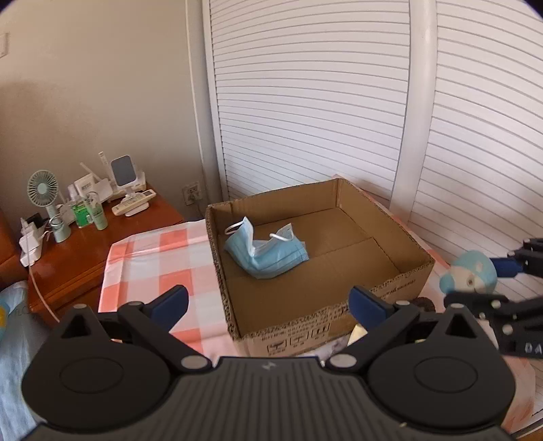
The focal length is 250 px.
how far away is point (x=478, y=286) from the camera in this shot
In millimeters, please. Approximately 134 millimeters.
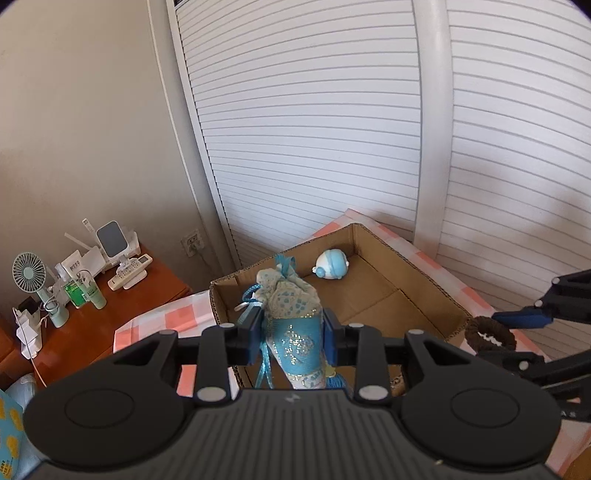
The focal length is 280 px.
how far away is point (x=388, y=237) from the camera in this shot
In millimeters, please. Approximately 509 millimeters.
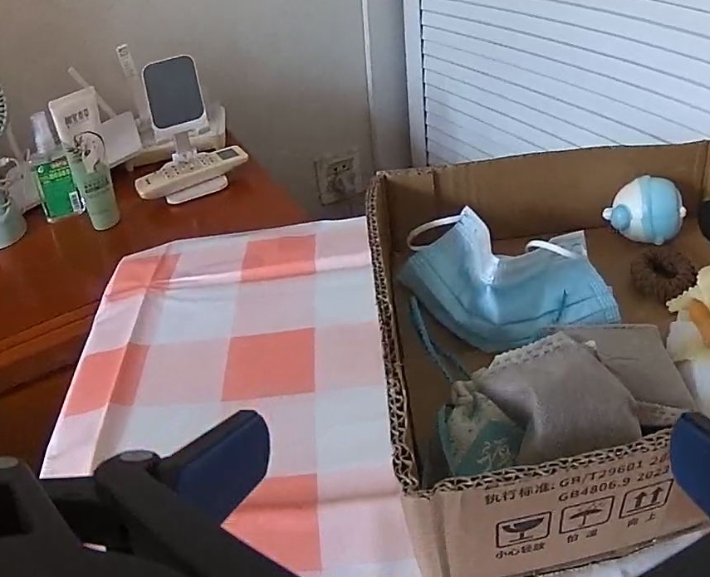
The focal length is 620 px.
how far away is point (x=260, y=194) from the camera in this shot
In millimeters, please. Approximately 686 millimeters.
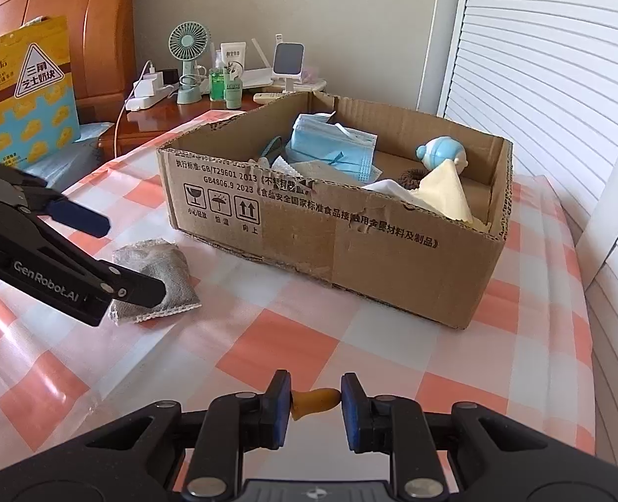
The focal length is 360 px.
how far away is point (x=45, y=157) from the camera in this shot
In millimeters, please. Approximately 659 millimeters.
